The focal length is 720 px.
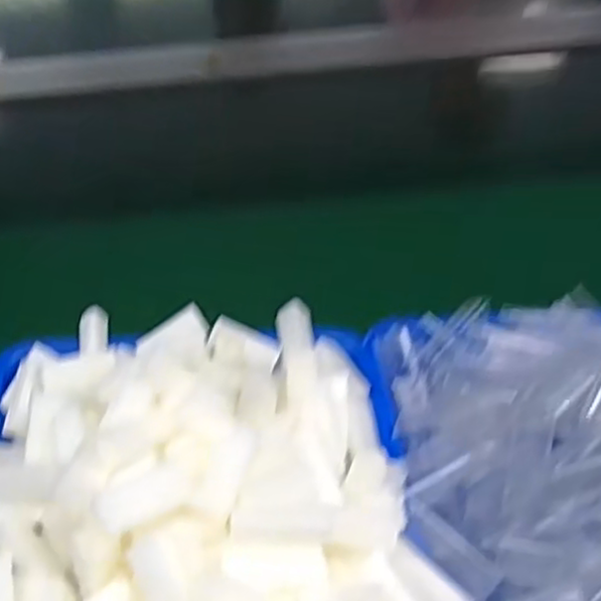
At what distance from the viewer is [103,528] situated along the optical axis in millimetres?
299

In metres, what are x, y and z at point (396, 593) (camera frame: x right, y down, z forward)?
(0.040, 0.127, 0.310)

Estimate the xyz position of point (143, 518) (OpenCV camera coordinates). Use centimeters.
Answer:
(-7.2, 9.9, 31.2)

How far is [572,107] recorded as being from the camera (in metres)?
1.995

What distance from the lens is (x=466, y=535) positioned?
36.5cm

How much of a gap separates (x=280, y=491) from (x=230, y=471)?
30mm

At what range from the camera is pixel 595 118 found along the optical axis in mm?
2045

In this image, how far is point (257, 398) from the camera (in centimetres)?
40.7

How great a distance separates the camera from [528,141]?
6.626ft

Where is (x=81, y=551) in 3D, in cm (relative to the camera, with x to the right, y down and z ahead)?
(-9.8, 11.3, 30.2)

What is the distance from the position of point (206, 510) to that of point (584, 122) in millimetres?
1956

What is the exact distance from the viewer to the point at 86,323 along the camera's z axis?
44.8 cm

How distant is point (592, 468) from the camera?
38.1 cm

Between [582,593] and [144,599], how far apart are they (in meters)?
0.193

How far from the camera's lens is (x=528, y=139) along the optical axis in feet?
6.618
